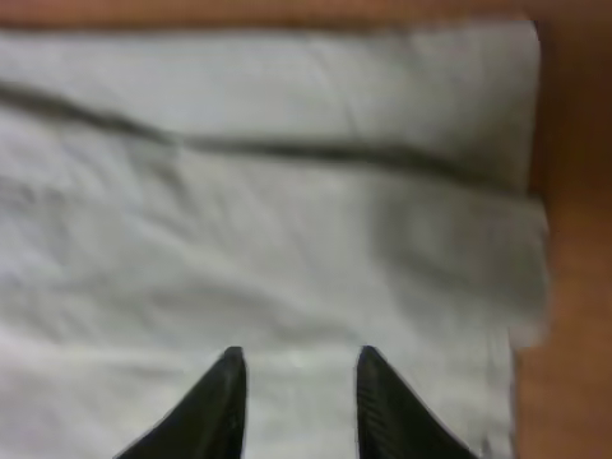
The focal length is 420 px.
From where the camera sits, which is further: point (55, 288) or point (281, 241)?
point (55, 288)

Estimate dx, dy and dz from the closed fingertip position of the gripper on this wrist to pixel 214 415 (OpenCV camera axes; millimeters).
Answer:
(-13, -6, -32)

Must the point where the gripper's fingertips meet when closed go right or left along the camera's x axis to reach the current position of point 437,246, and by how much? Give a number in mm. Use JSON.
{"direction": "right", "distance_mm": 57}

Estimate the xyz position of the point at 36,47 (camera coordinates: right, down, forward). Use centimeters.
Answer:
(-14.7, -9.9, 22.2)

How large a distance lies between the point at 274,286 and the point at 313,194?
0.047 m

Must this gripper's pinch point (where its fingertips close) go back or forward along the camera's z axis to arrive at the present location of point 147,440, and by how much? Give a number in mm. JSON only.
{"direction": "back", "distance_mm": 38}

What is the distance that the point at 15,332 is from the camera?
23.6 cm

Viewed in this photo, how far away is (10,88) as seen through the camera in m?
0.228

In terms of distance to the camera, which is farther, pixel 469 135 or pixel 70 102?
pixel 70 102

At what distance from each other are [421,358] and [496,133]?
3.93 inches

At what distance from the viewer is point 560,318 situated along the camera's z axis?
0.165 meters

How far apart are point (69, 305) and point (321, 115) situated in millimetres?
170

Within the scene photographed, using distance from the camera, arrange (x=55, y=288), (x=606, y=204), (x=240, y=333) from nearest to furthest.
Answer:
(x=606, y=204), (x=240, y=333), (x=55, y=288)

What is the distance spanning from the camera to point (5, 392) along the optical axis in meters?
0.240

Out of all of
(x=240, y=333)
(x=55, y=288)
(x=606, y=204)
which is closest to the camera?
(x=606, y=204)

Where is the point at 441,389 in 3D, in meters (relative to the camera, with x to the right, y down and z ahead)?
(0.059, 0.069, 0.178)

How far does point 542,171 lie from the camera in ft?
0.539

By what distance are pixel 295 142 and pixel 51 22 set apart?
0.153 meters

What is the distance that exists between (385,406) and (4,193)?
253 mm

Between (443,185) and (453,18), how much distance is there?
69mm

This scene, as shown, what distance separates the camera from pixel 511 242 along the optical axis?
16.8 centimetres

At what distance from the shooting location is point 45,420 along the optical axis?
0.234m

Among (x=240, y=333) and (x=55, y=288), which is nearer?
(x=240, y=333)

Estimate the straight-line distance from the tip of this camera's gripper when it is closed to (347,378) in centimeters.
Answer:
10.1

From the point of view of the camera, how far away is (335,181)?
0.607 feet

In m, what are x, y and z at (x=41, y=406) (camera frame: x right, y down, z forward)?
(-0.151, 0.101, 0.234)

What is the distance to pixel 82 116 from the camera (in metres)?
0.217
